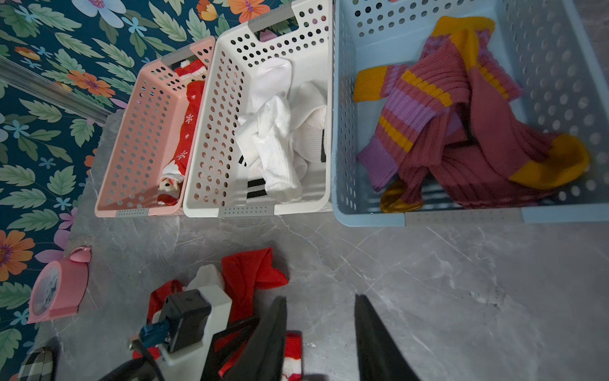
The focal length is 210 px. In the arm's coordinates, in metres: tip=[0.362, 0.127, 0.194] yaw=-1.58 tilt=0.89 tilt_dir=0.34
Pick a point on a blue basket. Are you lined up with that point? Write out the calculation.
Blue basket: at (362, 219)
Where the gripper would land if it went straight down: (374, 285)
Gap right in the image ≈ 0.006 m (as if seen from straight overhead; perspective puts the point's pixel left of the landing spot)
Gap up in the image ≈ 0.056 m
Image right, in the arm's axes = (cos(yaw), sin(yaw)) = (cos(-1.58), sin(-1.58)) = (-0.009, -1.000)
Image up, in the arm's axes = (-sin(yaw), cos(yaw)) = (1.000, -0.009)
Move = gap right · image right + gap up · image up = 0.006 · (-0.009, -1.000) + 0.056 · (1.000, -0.009) = (0.056, -0.007) m
New position = tip + move = (0.362, 0.127) + (0.056, -0.007) = (0.418, 0.120) m
Distance to move = √(0.056² + (-0.007)²) = 0.056 m
Lined up (within 0.02 m)? 0.056 ≥ 0.02, so no
